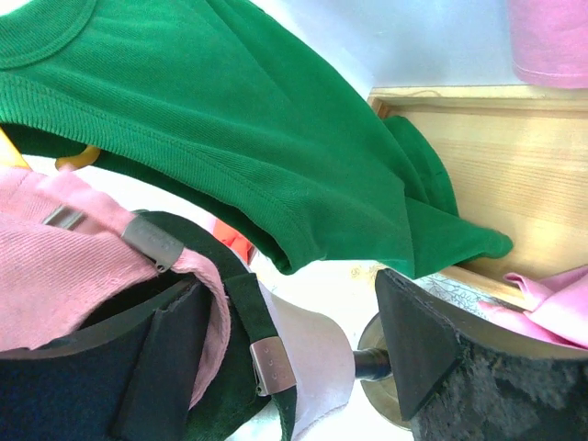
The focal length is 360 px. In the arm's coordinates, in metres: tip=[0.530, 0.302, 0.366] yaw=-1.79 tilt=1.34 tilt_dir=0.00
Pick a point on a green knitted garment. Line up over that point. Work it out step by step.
Green knitted garment: pixel (205, 103)
Where the gripper would land: (516, 329)
Error right in the picture: about -0.069 m
Error up in the picture: about 0.119 m
Picture right, in the arm's axes = (cos(yaw), sin(yaw)) = (cos(-1.79), sin(-1.79)) = (-0.217, -0.976)
Picture up, in the arm's axes = (-sin(yaw), cos(yaw)) = (0.976, -0.217)
Move = error right * picture right + error up * picture up = -0.069 * (-0.217, -0.976) + 0.119 * (0.976, -0.217) = (0.131, 0.042) m
New position = tip + move = (0.530, 0.302) + (0.131, 0.042) = (0.661, 0.344) m
Length of the move = sqrt(0.131^2 + 0.042^2) = 0.138 m
Lined up already (within 0.02 m)? 0.138 >= 0.02, so no
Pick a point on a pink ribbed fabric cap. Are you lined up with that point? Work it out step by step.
Pink ribbed fabric cap: pixel (60, 273)
Where the gripper would land: (516, 329)
Error right in the picture: about -0.027 m
Error up in the picture: about -0.011 m (measured parallel to the ground, though from here the point appears above the landing spot)
Picture right, in the arm's axes = (cos(yaw), sin(yaw)) = (cos(-1.79), sin(-1.79)) = (-0.217, -0.976)
Picture up, in the arm's axes = (-sin(yaw), cos(yaw)) = (0.976, -0.217)
Move = error right * picture right + error up * picture up = -0.027 * (-0.217, -0.976) + (-0.011) * (0.976, -0.217) = (-0.005, 0.029) m
New position = tip + move = (0.530, 0.302) + (-0.005, 0.029) = (0.525, 0.331) m
Length of the move = sqrt((-0.005)^2 + 0.029^2) = 0.029 m
Lined up (within 0.02 m)? 0.029 >= 0.02, so no
